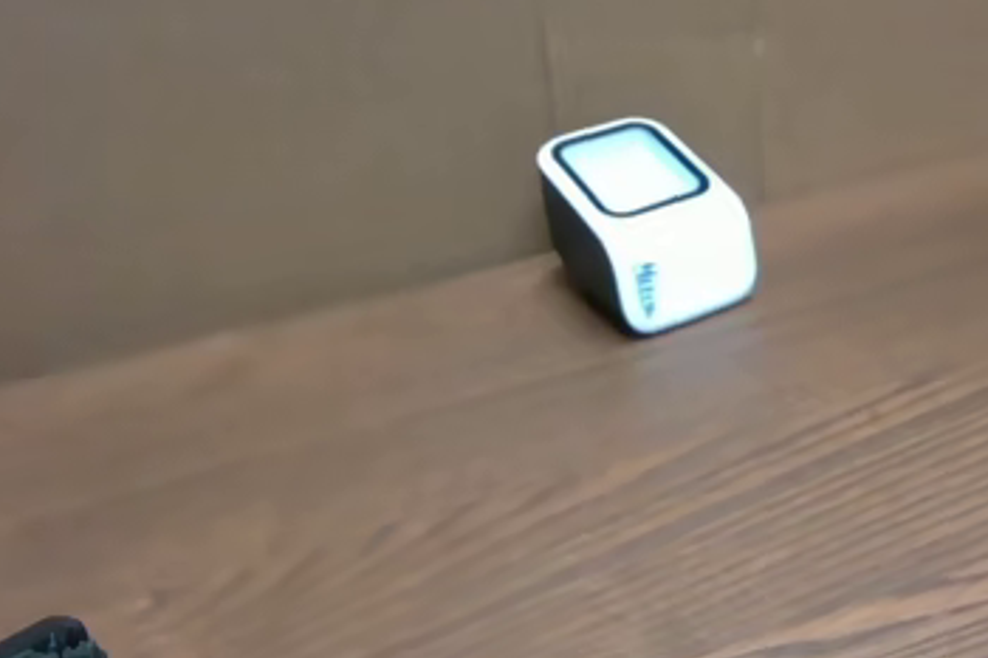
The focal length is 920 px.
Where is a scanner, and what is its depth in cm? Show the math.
Location: (647, 224)
Opposite edges: (556, 252), (736, 192)
Size in pixels = √((736 − 556)² + (252 − 192)²) = 190 px
Physical size ≈ 11.2 cm
Distance from the camera = focal length × physical size / size in pixels = 920 × 11.2 / 190 = 54.2 cm
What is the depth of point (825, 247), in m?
0.591
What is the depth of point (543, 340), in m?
0.533
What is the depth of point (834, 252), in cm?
58.0
